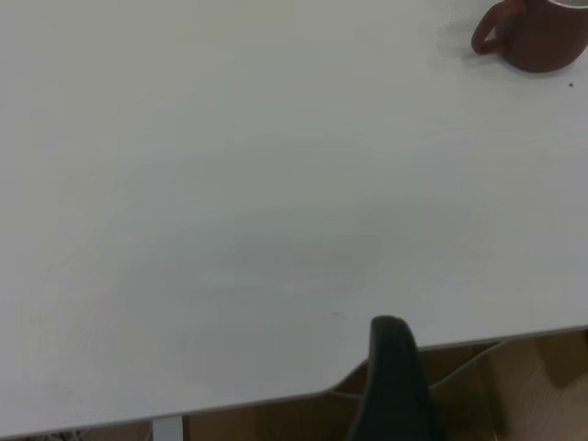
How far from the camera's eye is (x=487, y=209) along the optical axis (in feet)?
1.683

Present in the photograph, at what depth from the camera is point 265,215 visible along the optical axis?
1.672ft

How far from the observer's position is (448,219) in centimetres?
50.8

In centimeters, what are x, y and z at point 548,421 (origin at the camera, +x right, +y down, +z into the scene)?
(46.7, 36.5, 106.8)

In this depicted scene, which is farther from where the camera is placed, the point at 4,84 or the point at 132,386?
the point at 4,84

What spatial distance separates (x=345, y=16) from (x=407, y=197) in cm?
22.8

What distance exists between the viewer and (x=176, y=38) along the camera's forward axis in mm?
598

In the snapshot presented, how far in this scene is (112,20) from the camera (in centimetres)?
60.7

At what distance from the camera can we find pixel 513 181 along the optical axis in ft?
1.726

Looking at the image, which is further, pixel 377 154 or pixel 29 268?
pixel 377 154

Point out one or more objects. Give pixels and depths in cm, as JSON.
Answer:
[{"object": "red cup", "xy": [538, 36], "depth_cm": 54.0}]

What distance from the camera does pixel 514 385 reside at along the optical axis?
1.094 meters

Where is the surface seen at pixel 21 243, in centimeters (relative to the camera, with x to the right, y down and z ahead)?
(-24.4, 1.4, 49.8)

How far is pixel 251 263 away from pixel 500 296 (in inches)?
8.41

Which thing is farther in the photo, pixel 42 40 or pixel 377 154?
pixel 42 40

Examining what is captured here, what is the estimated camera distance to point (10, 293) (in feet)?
1.569

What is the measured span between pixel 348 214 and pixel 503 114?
191 mm

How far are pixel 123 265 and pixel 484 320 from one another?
309mm
